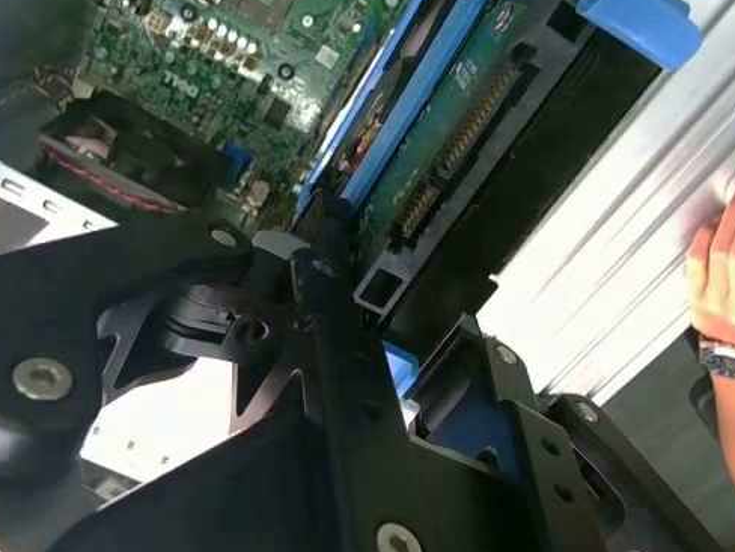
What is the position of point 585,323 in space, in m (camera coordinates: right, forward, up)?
(0.195, 0.544, -0.043)

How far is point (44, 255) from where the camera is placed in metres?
0.083

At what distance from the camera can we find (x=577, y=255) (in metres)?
0.509

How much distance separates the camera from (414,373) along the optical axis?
13.3cm

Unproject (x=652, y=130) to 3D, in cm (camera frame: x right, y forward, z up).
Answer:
(21.4, 45.6, 10.9)

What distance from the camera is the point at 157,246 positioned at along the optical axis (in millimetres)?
97

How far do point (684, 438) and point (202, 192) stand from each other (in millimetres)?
1868

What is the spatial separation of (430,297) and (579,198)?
38.9 centimetres

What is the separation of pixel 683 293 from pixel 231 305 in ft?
1.689

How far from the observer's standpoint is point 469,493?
8.3 cm

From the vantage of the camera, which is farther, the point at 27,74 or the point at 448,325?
the point at 27,74

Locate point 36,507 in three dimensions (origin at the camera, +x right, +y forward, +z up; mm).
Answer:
(-35, 62, -25)

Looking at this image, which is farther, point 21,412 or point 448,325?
point 448,325

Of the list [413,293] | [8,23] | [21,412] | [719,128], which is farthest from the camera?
[719,128]

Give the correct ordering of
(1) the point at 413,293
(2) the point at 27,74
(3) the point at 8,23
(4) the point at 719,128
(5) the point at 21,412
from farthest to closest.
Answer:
(4) the point at 719,128 → (2) the point at 27,74 → (3) the point at 8,23 → (1) the point at 413,293 → (5) the point at 21,412

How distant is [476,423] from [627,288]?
464mm

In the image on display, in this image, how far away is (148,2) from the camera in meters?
0.394

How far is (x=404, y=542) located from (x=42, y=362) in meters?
0.046

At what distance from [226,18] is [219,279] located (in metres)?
0.347

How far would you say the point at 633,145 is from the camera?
18.17 inches

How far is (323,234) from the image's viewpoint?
139mm

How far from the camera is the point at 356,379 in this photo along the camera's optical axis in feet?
0.280

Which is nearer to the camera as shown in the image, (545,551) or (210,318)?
(545,551)
